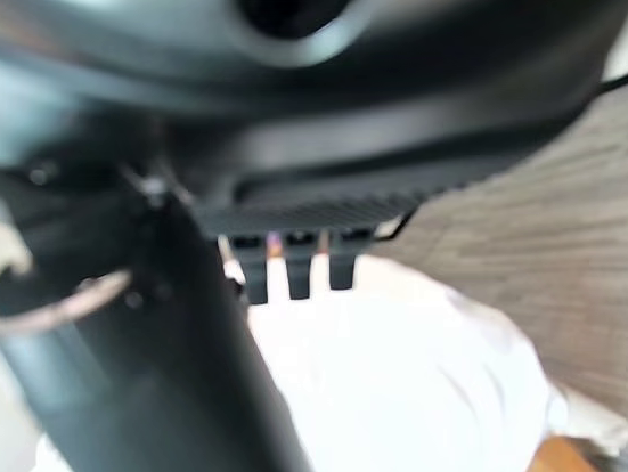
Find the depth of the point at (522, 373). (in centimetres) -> Around 42.6 centimetres.
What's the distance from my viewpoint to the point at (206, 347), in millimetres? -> It's 77 millimetres away.
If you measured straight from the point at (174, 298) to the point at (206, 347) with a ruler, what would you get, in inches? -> Roughly 0.5 inches.
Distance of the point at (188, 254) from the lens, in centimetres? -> Somewhere near 8.0 centimetres.
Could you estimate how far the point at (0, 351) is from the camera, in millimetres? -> Around 58 millimetres.
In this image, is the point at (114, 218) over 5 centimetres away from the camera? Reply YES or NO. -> YES
